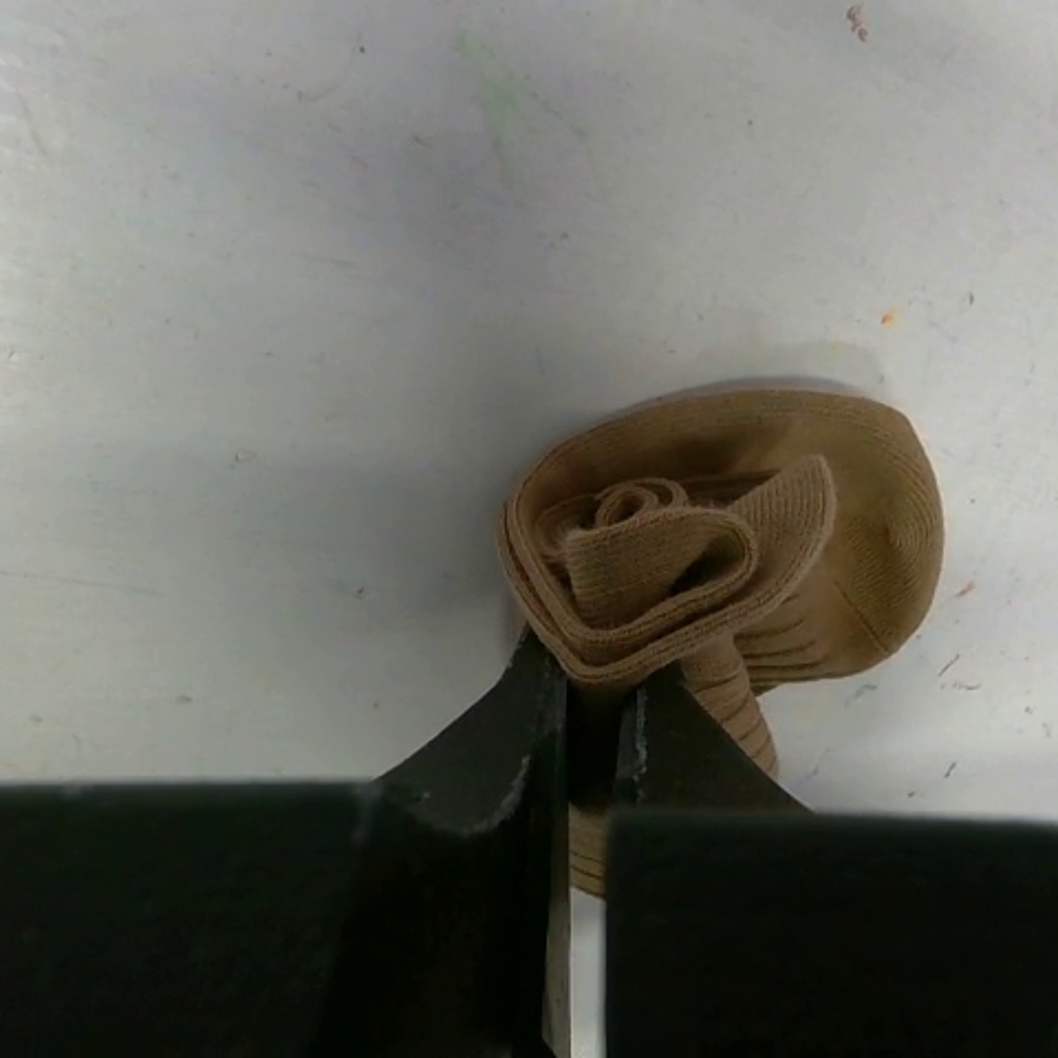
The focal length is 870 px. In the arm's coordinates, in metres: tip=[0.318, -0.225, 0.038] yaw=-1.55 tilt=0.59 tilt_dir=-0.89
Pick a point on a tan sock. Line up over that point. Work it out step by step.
Tan sock: pixel (746, 538)
Where the gripper would land: (549, 555)
Offset right in the image ≈ 0.018 m
Offset up in the image ≈ 0.022 m
Image right, in the arm's axes = (cos(yaw), sin(yaw)) = (cos(-1.55), sin(-1.55)) = (0.021, -1.000)
Image up, in the arm's axes = (-sin(yaw), cos(yaw)) = (1.000, 0.021)
Move = offset right × image right + offset up × image up = 0.018 × (0.021, -1.000) + 0.022 × (1.000, 0.021) = (0.022, -0.018) m
Goal = tip + move = (0.318, -0.225) + (0.022, -0.018) = (0.340, -0.243) m
Distance to move = √(0.022² + (-0.018)²) = 0.028 m
Lined up before the move (within 0.02 m)? 0.028 ≥ 0.02, so no
